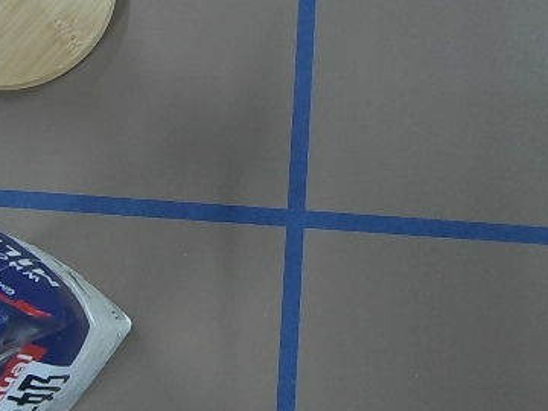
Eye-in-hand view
- What's the depth to the surface at column 314, row 393 in centimetres? Round it. Format: JSON
- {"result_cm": 38}
- Please report the distance between the lens and the surface at column 3, row 134. I need it in centimetres. Round it. Format: JSON
- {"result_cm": 39}
- I need to know which of the surface at column 128, row 119 and the surface at column 81, row 388 is farther from the camera. Format: JSON
- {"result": "surface at column 128, row 119"}
- Depth of the surface at column 226, row 326 from the viewer in centimetres? Round it. Format: JSON
- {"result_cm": 39}
- How far apart, point to point, are the surface at column 81, row 388 and the surface at column 226, row 326 in centimetres? Round it. Format: JSON
- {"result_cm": 9}
